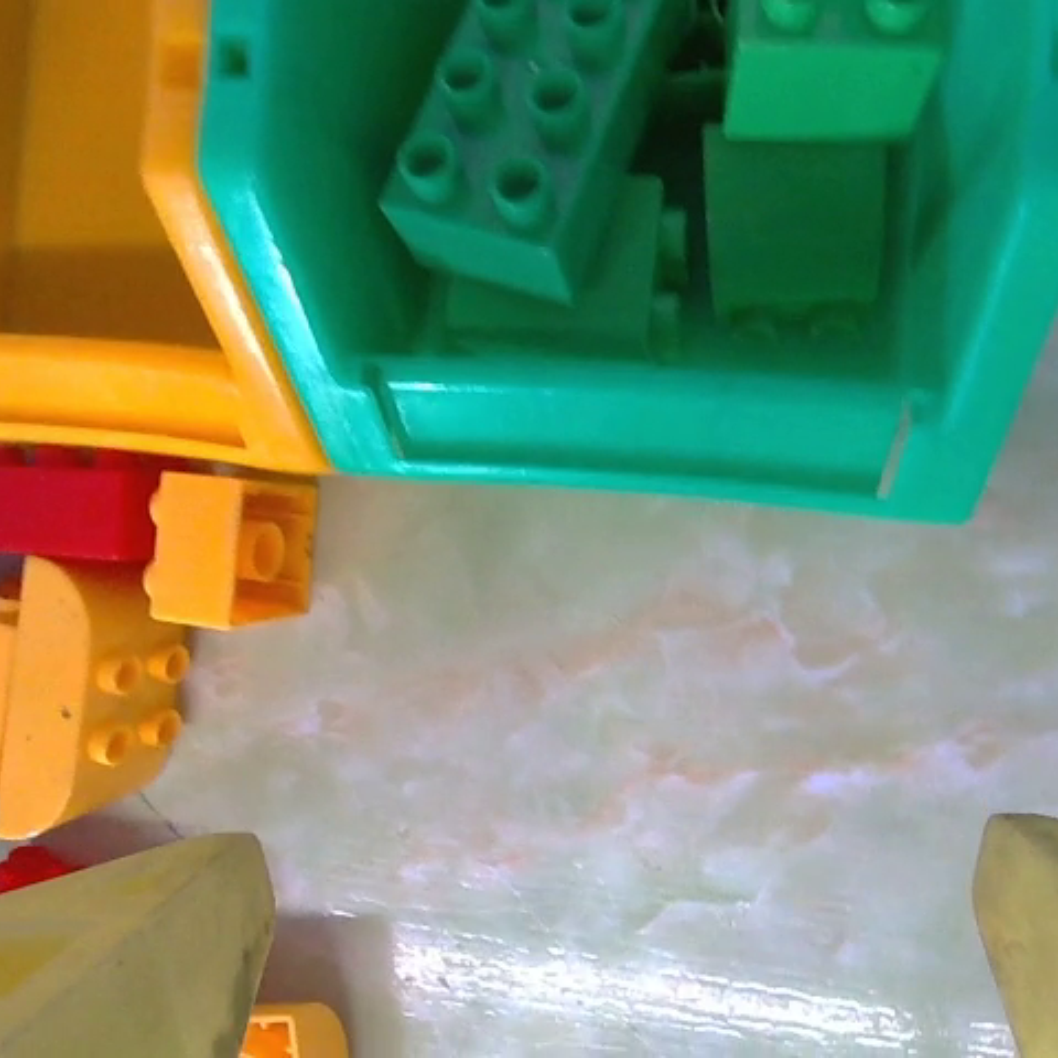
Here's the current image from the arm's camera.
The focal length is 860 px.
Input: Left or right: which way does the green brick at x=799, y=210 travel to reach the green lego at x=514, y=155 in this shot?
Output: Left
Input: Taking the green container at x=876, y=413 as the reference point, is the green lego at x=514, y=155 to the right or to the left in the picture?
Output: Left
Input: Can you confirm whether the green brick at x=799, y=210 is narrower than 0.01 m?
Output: No
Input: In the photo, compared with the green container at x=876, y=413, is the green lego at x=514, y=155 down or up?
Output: Up
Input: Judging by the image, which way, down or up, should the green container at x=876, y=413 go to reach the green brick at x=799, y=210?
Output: Up
